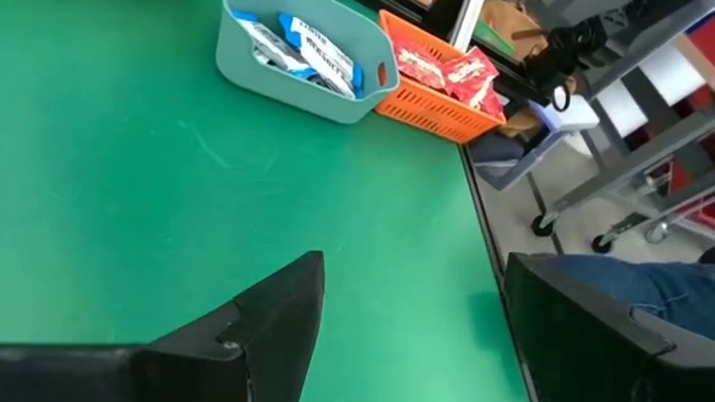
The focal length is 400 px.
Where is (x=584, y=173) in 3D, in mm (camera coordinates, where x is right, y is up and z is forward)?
(1611, 195, 2755)

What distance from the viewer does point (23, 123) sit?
223mm

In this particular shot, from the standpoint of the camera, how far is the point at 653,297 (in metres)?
0.547

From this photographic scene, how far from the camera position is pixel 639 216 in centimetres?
216.7

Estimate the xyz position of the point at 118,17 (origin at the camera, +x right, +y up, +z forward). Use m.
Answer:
(-0.179, 0.137, 0.299)

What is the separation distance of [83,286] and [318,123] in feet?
0.717

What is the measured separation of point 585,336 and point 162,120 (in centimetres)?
27.8

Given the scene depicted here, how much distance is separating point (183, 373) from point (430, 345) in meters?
0.270

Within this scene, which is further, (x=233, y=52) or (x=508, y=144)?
(x=508, y=144)

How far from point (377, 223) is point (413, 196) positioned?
6.0 centimetres

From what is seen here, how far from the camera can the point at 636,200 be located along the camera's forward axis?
6.472ft

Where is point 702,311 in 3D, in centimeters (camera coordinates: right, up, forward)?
(46.4, -14.9, 51.5)

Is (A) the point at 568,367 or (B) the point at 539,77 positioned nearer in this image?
(A) the point at 568,367

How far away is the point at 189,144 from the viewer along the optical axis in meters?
0.273

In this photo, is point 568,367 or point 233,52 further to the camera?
point 233,52

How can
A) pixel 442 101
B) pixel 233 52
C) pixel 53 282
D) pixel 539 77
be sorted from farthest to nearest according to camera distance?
pixel 539 77 > pixel 442 101 > pixel 233 52 > pixel 53 282

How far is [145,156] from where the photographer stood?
251mm

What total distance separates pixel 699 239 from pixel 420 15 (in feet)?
12.849

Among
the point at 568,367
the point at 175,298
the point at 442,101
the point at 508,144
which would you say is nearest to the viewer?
the point at 568,367

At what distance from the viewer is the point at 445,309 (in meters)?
0.316

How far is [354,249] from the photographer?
301 millimetres

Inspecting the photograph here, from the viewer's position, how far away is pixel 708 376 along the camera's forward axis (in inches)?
1.83

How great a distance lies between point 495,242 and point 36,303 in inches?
14.29
